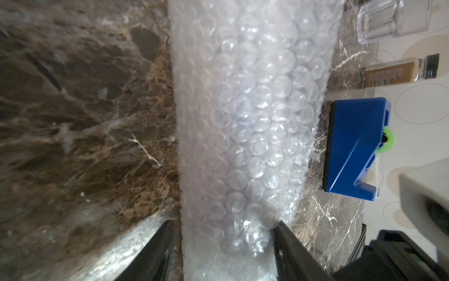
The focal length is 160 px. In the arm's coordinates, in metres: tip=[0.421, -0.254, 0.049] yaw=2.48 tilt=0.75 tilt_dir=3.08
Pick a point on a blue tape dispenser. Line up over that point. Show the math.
Blue tape dispenser: pixel (352, 145)
Going straight down, the gripper lands at: (222, 229)
Offset right in the picture ~ 0.260 m
Offset up in the picture ~ 0.030 m
Picture right, in the arm's axes = (cos(yaw), sin(yaw)) = (cos(2.48), sin(2.48)) = (-0.789, 0.614)
Picture up, in the arm's axes = (-sin(yaw), cos(yaw)) = (-0.614, -0.789)
Move = offset right * picture right + offset up * picture up = 0.260 * (-0.789, 0.614) + 0.030 * (-0.614, -0.789) = (-0.224, 0.136) m
Goal = tip + move = (0.421, -0.254) + (-0.224, 0.136) = (0.197, -0.118) m
Distance to move = sqrt((-0.224)**2 + 0.136**2) = 0.262 m
Lined up before moving (within 0.02 m)? 0.262 >= 0.02, so no
